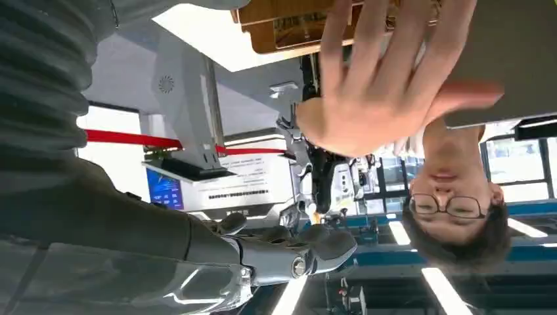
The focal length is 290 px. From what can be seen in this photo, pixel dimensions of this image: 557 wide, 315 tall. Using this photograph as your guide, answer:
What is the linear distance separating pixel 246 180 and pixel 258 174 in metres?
0.430

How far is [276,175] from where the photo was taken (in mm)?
8392

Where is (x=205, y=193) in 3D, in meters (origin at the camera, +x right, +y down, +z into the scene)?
(-2.353, 1.087, 9.175)

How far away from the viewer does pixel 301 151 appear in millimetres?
2113

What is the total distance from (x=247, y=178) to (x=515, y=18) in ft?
27.848

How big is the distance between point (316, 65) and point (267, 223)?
6416mm

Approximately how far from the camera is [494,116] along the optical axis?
318 mm

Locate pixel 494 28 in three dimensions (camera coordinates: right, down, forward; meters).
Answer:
(0.254, -0.155, 0.333)

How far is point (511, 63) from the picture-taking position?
32.1 cm

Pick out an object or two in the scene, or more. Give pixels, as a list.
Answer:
- rack (283,30)

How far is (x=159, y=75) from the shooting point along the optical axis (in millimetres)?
1502

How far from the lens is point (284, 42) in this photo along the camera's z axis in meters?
0.237

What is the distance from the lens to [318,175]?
2172 mm

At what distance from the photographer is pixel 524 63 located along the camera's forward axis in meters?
0.316
